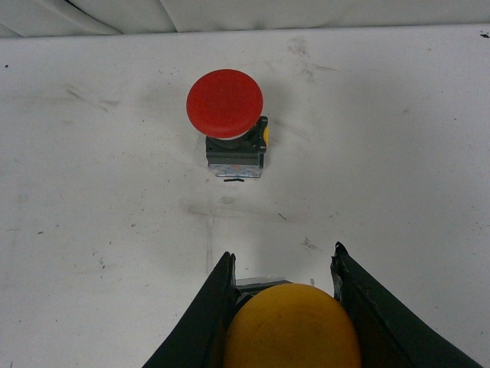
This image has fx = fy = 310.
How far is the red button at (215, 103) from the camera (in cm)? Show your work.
Physical size: about 3.7 cm
Opposite edges: (187, 103), (262, 103)
Size in the image = 262 - 187 = 75 px
Distance from the camera = focal length * physical size / size in the image = 310 * 3.7 / 75 = 15.3 cm
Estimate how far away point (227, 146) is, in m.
0.17
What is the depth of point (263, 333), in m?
0.07
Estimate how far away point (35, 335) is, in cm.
19.5
